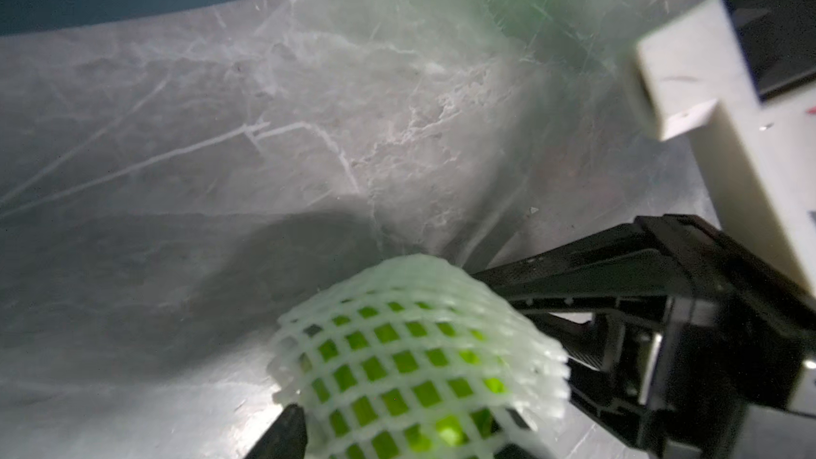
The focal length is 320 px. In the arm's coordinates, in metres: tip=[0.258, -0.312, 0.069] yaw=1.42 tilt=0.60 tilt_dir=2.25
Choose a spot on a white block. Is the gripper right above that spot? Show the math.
White block: at (738, 156)
Where the gripper would land: (405, 420)
Error right in the image ≈ 0.094 m
Error up in the image ≈ 0.073 m
Image right, in the arm's axes = (cos(yaw), sin(yaw)) = (cos(1.42), sin(1.42)) = (0.150, 0.989)
Image up, in the arm's axes = (-sin(yaw), cos(yaw)) = (-0.989, 0.150)
Move = error right * image right + error up * image up = 0.094 * (0.150, 0.989) + 0.073 * (-0.989, 0.150) = (-0.058, 0.104) m
Target = tip + move = (0.258, -0.312) + (-0.058, 0.104) = (0.200, -0.208) m
Length of the move = sqrt((-0.058)^2 + 0.104^2) = 0.119 m
Lined up (within 0.02 m)? 0.119 >= 0.02, so no
